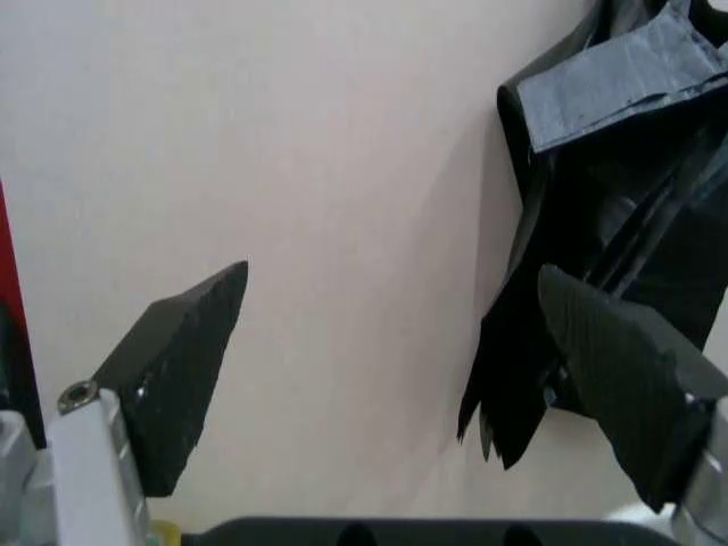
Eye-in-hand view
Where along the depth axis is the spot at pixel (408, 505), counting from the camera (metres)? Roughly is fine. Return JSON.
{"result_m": 0.50}

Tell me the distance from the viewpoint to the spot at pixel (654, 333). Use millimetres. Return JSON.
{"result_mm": 84}

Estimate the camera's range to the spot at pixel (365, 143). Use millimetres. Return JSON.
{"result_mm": 377}

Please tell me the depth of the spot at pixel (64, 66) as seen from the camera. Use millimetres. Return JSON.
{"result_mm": 338}

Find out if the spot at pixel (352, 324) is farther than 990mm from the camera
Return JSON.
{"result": false}

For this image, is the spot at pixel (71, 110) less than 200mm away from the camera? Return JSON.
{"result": false}

